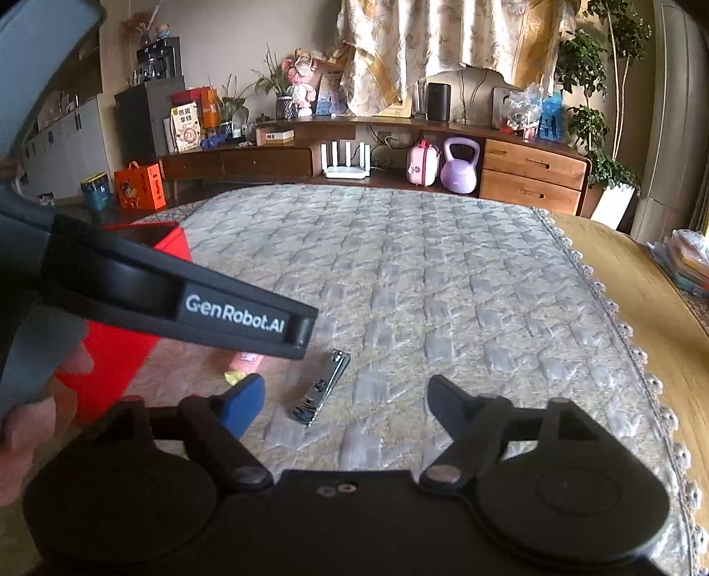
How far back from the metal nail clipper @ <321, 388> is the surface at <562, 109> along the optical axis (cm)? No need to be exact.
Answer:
104
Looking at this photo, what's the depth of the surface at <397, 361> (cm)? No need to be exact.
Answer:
22
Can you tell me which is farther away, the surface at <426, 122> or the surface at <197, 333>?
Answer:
surface at <426, 122>
